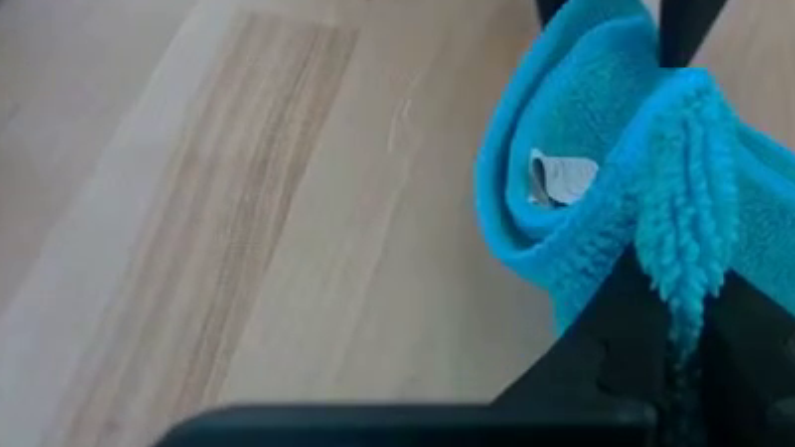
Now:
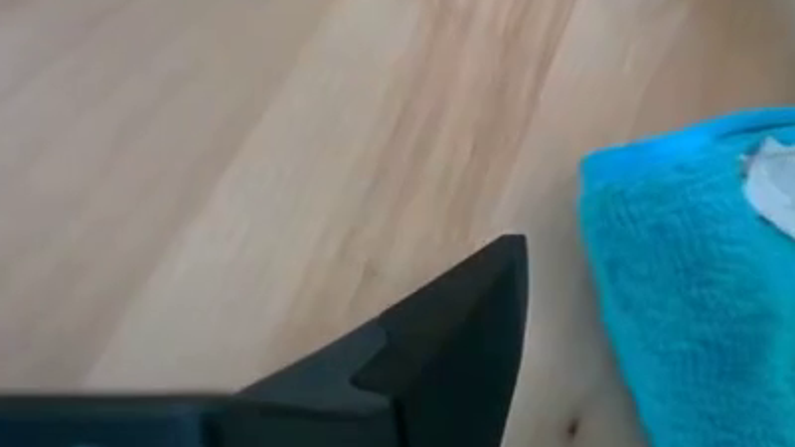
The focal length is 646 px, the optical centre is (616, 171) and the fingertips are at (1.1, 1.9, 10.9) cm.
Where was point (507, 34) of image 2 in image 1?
[254, 162]
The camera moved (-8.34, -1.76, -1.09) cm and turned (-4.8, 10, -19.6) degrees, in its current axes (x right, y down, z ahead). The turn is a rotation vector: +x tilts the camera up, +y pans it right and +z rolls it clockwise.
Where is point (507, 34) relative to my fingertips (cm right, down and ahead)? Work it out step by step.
Same point in image 1: (254, 162)
Lens distortion: small
Without the rotation = (254, 162) rotated by (4.8, -10, 19.6) degrees = (122, -55)
Shift in x = 122 - 507 = -385 px
Pixels from centre = 122 - 616 = -494 px
Depth = (focal length * move right - pixels from centre * move ahead) / shift = (646 * (-8.34) - (-494) * (-1.09)) / (-385) = (-5387.64 - 538.46) / (-385) = -5926.1 / (-385) = 15.4 cm
Right of the camera = (x - centre x) * depth / focal length = (507 - 616) * 15.4 / 646 = -2.6 cm
Down from the camera = (y - centre y) * depth / focal length = (34 - 171) * 15.4 / 646 = -3.3 cm
Offset = (right, down, depth) - fingertips = (-2.6, -3.3, 15.4) - (1.1, 1.9, 10.9) = (-3.7, -5.2, 4.5) cm
Is that point where the fingertips would close? no
